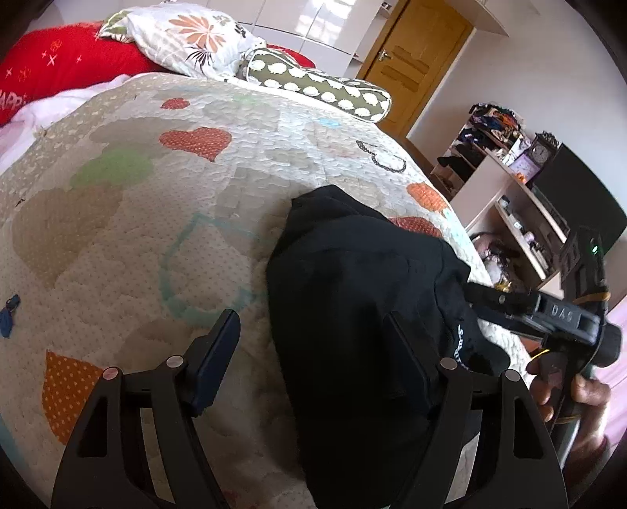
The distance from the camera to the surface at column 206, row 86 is 0.360 m.
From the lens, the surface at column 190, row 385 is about 0.063 m away.
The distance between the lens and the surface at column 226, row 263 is 0.156 m.
